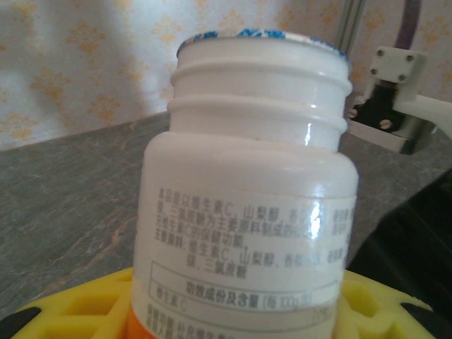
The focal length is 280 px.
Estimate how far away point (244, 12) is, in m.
0.575
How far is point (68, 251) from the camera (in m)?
0.321
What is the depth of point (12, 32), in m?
0.404
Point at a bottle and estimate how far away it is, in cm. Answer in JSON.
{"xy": [248, 191], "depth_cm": 4.9}
